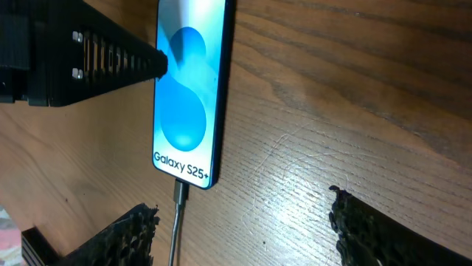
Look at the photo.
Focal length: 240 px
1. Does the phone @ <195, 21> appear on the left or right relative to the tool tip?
Left
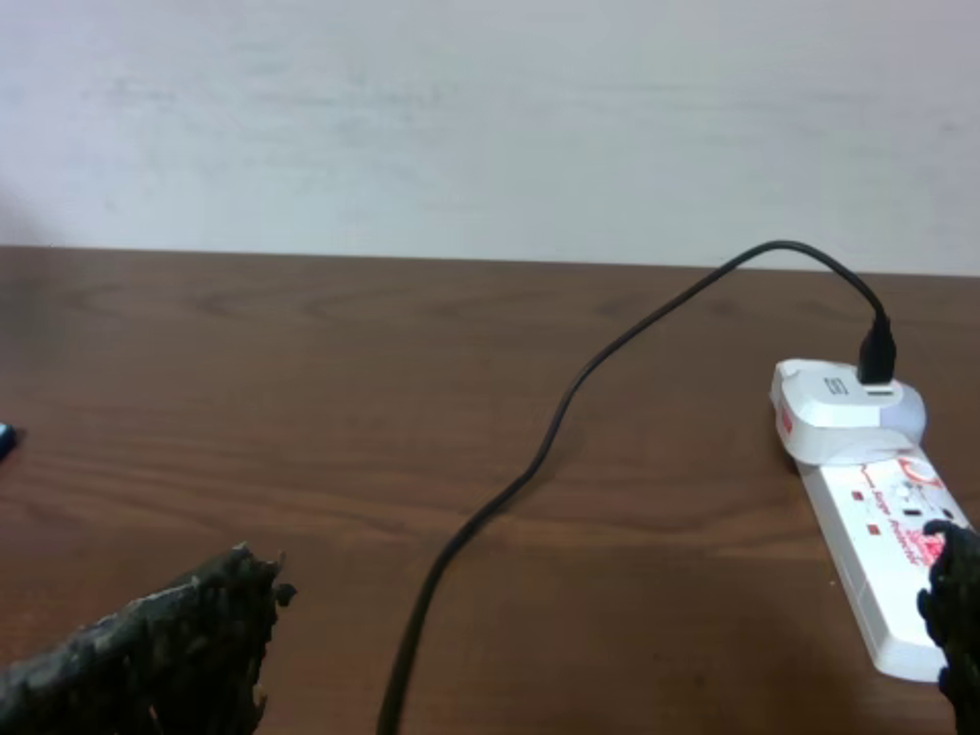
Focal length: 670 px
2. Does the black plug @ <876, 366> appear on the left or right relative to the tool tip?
Right
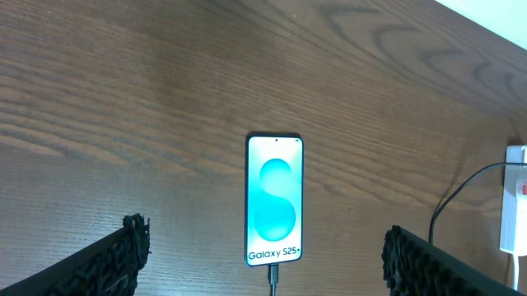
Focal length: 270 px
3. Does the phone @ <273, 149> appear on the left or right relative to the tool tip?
Right
